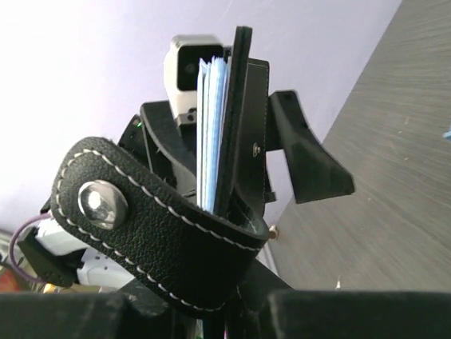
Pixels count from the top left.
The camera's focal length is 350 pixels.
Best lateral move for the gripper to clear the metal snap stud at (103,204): right.
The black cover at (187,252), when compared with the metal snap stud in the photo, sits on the right.
